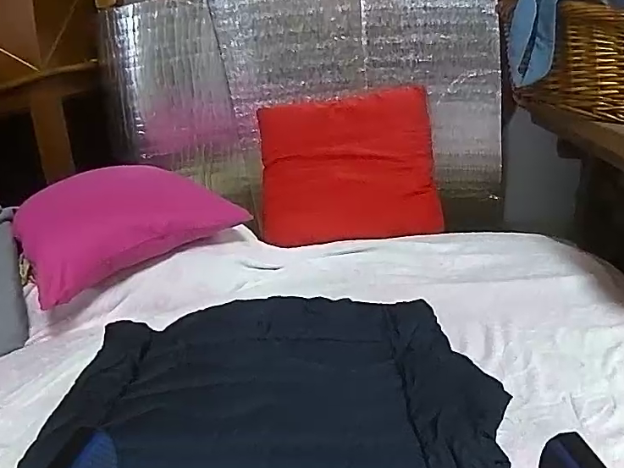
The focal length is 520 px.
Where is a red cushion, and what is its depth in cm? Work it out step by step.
Position in the image: (350, 164)
Opposite edges: (262, 175), (434, 158)
Size in pixels = sqrt((434 - 262)^2 + (175 - 158)^2) = 173 px
Actual size: about 39.4 cm
Distance = focal length * actual size / size in pixels = 520 * 39.4 / 173 = 118.4 cm
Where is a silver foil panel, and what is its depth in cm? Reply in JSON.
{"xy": [307, 57], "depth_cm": 117.6}
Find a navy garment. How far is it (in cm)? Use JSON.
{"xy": [268, 413], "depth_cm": 49.2}
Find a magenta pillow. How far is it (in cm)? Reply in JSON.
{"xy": [118, 220], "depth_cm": 84.0}
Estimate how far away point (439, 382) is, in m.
0.517
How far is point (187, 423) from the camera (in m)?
0.481
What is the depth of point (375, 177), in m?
1.118
